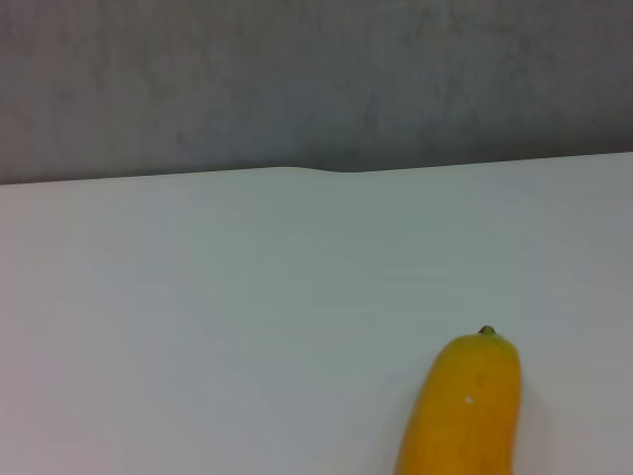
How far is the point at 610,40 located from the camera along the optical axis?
0.54 m

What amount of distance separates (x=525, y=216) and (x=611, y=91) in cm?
18.6

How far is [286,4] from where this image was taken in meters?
0.46

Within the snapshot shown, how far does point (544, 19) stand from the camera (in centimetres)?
51.7

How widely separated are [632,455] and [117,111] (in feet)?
1.23

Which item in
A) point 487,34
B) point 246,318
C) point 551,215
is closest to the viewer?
point 246,318

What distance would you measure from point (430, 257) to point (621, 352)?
4.67 inches

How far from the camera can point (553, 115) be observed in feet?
1.83

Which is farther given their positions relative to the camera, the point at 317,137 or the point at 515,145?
the point at 515,145

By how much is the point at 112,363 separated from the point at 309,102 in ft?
0.86

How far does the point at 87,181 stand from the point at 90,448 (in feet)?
0.87

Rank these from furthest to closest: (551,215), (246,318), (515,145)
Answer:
1. (515,145)
2. (551,215)
3. (246,318)

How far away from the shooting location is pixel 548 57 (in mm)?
532

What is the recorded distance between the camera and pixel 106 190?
18.72 inches

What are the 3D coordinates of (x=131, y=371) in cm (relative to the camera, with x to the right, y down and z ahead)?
(-8.5, 6.2, 30.3)

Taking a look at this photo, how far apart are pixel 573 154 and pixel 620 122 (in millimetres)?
45

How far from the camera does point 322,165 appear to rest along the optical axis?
1.730 ft

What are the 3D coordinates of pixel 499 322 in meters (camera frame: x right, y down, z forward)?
(0.091, 0.043, 0.336)

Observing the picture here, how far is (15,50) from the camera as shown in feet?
1.44

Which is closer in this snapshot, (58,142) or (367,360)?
(367,360)

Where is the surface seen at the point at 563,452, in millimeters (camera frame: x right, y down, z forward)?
(94, 82, 258)

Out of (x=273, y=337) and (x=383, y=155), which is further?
(x=383, y=155)

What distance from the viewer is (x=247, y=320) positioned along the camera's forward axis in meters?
0.34
